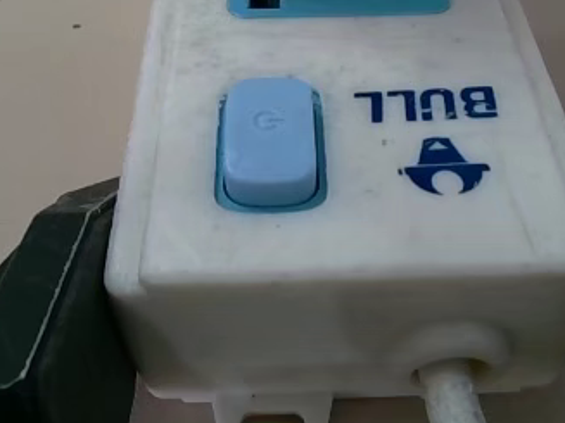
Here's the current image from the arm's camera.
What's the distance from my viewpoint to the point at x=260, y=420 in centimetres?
approximately 9.2 cm

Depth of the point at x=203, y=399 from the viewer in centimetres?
approximately 8.6 cm

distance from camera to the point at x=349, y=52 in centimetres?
approximately 8.7 cm

